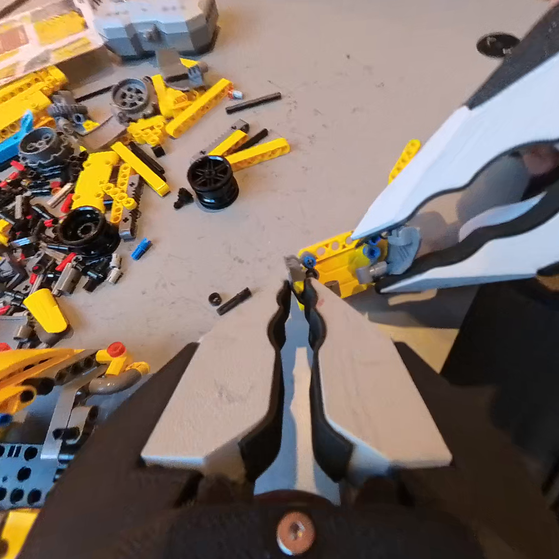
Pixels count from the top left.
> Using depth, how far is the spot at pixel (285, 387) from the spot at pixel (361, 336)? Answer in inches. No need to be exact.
~3in
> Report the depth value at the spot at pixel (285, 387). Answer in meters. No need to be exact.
~0.16m
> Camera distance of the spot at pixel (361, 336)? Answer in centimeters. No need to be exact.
~9cm
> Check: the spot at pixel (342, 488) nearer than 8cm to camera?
no
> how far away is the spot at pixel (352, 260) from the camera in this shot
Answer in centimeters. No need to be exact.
~15cm
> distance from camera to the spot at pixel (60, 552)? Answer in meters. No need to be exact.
~0.05m
